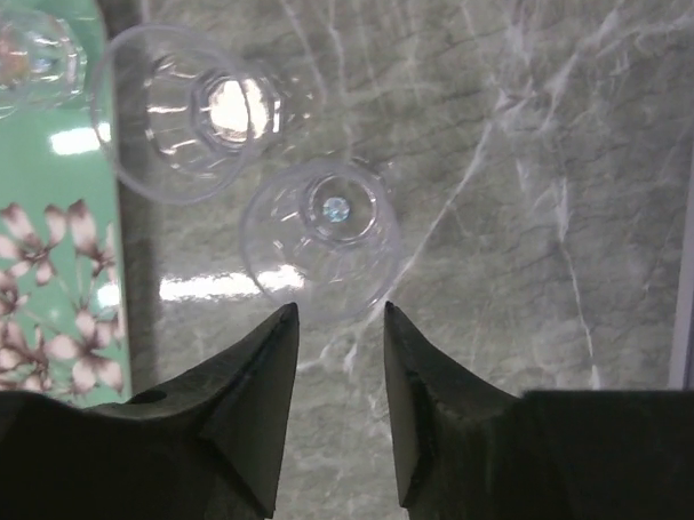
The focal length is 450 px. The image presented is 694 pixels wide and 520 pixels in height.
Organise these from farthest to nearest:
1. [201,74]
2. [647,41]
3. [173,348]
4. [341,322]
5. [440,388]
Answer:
1. [173,348]
2. [341,322]
3. [201,74]
4. [647,41]
5. [440,388]

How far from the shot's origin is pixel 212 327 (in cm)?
27.9

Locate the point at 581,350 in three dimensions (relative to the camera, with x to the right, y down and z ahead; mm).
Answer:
(131, 51, 249)

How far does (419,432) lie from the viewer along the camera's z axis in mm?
63

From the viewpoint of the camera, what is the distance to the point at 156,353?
0.292m

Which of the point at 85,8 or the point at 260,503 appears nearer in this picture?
the point at 260,503

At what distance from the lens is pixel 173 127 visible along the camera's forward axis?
0.782 ft

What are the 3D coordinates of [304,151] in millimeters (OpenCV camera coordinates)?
(-22, -56, 233)

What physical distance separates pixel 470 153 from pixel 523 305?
0.088 metres

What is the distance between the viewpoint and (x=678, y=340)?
239 millimetres

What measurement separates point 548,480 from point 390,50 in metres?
0.213

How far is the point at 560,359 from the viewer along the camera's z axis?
252mm

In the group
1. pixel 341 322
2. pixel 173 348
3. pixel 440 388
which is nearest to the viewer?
pixel 440 388

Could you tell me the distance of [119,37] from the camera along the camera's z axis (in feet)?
0.729

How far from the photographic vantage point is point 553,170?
21.8cm

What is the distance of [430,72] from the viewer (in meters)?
0.211

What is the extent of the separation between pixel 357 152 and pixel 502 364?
14.6 cm

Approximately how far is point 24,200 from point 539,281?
295mm

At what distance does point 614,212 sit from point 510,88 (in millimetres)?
81

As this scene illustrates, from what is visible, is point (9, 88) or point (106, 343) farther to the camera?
point (106, 343)

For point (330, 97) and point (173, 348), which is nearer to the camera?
point (330, 97)

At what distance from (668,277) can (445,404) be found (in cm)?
22.0

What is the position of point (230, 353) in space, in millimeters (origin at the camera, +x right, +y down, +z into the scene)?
(-26, 21, 99)
